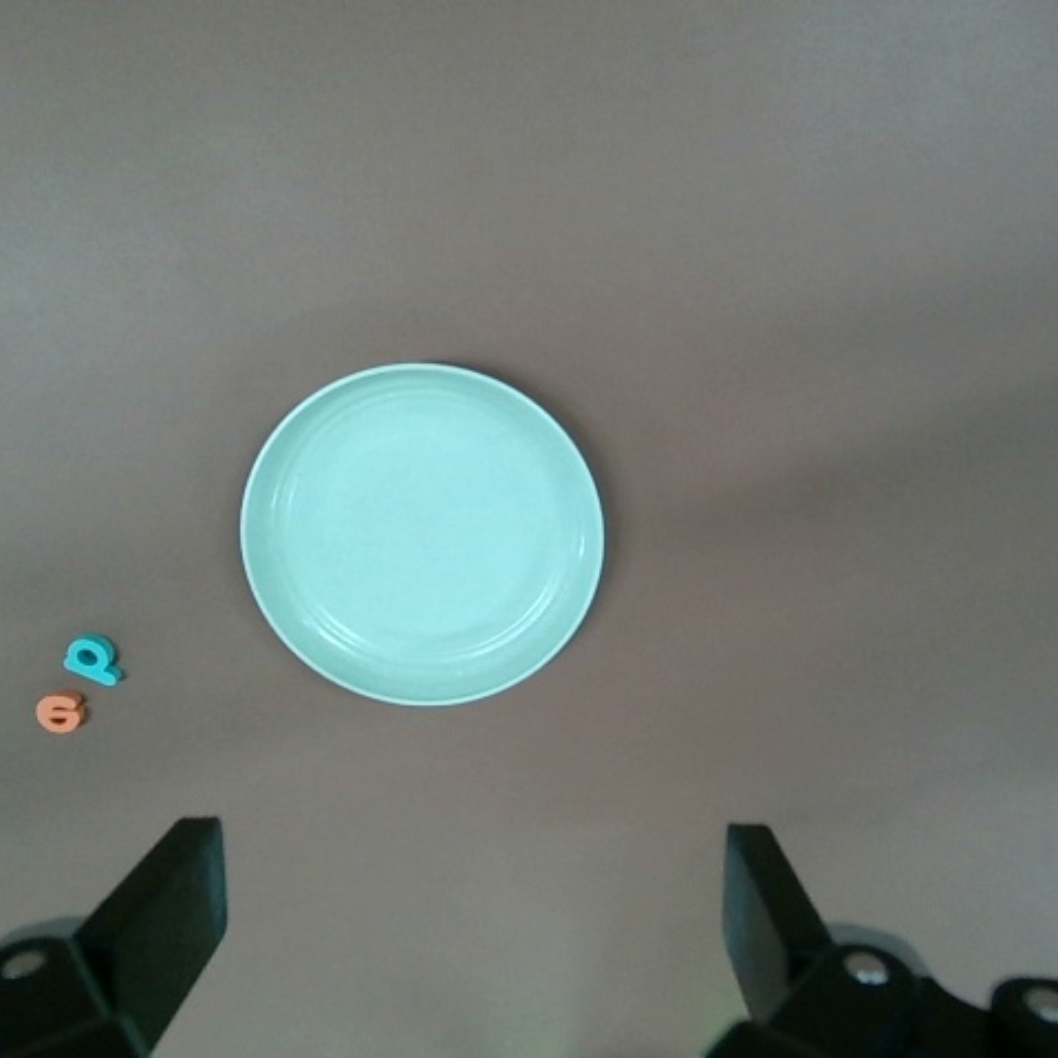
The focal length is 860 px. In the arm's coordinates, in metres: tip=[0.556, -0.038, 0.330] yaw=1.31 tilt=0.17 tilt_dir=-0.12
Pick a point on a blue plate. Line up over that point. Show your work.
Blue plate: pixel (424, 512)
Spot straight below the gripper: (498, 477)
Offset right in the image ≈ -0.042 m
Offset up in the image ≈ -0.020 m
Image right, in the arm's axes = (cos(yaw), sin(yaw)) = (cos(1.31), sin(1.31)) = (0.258, 0.966)
Image up, in the arm's axes = (-sin(yaw), cos(yaw)) = (-0.966, 0.258)
Move = offset right × image right + offset up × image up = -0.042 × (0.258, 0.966) + (-0.020) × (-0.966, 0.258) = (0.008, -0.046) m
New position = tip + move = (0.556, -0.038) + (0.008, -0.046) = (0.564, -0.084) m
Length of the move = √(0.008² + (-0.046)²) = 0.047 m
Lined up before the move (within 0.02 m)? 0.047 ≥ 0.02, so no
